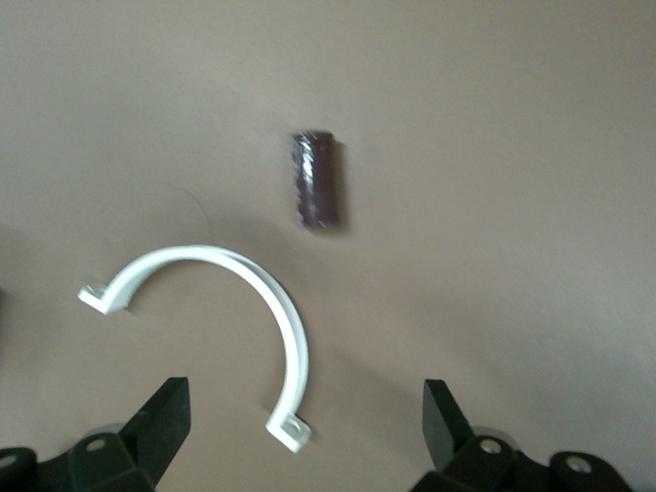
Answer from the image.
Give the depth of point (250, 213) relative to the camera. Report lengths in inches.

Roughly 11.5 in.

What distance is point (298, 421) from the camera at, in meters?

It's about 0.289 m away.

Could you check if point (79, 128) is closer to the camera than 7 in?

no

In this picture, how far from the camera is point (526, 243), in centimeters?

The camera is 25.9 cm from point (526, 243).

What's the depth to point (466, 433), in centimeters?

Looks like 11.5 cm.

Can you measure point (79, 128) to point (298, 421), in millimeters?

Best guess: 285 mm.

